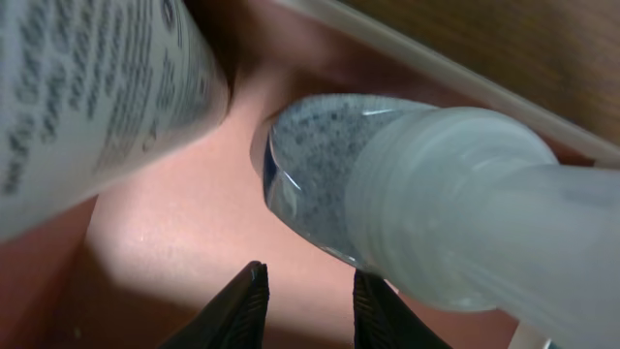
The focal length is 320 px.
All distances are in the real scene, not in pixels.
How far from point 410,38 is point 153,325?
22.2 cm

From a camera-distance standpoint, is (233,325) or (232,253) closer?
(233,325)

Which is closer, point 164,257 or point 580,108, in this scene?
point 164,257

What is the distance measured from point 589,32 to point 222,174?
0.818ft

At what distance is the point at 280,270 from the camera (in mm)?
188

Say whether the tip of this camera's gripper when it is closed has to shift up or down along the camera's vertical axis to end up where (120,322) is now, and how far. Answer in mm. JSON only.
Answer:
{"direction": "down", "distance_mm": 49}

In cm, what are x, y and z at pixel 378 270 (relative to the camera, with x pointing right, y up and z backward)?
(1.8, -2.5, -8.0)

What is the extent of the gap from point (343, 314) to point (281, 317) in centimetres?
3.9

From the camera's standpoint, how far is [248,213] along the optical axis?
180 millimetres

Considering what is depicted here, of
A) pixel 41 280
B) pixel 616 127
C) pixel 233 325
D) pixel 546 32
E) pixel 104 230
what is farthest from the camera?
pixel 616 127

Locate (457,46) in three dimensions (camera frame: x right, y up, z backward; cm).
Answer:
(9.0, 7.6, -18.7)

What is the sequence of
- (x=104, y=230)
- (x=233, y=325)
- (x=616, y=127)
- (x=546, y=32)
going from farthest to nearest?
(x=616, y=127) → (x=546, y=32) → (x=104, y=230) → (x=233, y=325)

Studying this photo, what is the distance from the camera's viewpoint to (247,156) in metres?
0.175

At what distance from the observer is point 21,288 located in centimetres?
12.5

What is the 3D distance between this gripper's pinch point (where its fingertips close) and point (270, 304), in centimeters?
10.7

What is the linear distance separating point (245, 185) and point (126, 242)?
71 millimetres

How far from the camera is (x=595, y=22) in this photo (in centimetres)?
20.2

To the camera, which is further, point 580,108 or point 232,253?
point 580,108

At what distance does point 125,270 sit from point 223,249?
5.4cm

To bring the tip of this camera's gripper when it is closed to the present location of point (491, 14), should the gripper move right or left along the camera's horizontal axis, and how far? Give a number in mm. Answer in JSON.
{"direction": "right", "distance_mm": 112}

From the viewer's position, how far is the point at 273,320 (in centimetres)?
19.2

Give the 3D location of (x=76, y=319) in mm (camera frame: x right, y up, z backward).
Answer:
(-126, -80, -170)

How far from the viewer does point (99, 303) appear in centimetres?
17.1

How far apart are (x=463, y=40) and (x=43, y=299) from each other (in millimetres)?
262

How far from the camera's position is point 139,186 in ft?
0.548

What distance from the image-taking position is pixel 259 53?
167mm

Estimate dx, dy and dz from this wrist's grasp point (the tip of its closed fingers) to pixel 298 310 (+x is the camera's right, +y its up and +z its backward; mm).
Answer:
(-5, -50, -99)
